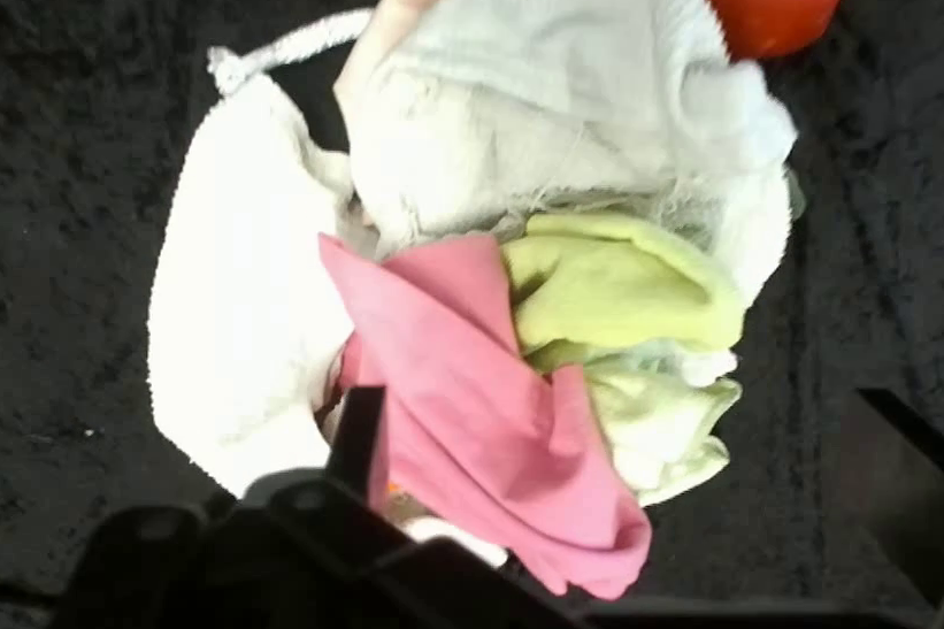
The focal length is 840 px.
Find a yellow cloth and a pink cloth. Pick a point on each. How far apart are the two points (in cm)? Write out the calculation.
Yellow cloth: pixel (620, 288), depth ≈ 34.7 cm
Pink cloth: pixel (497, 454), depth ≈ 34.8 cm
Gap across the image ≈ 8.5 cm
Depth gap = 34.8 - 34.7 = 0.1 cm
Straight-line distance = √(gap across the image² + depth gap²) = √(8.5² + 0.1²) = 8.5 cm
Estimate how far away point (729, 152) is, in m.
0.336
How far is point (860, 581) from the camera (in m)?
0.568
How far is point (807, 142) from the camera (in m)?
0.466
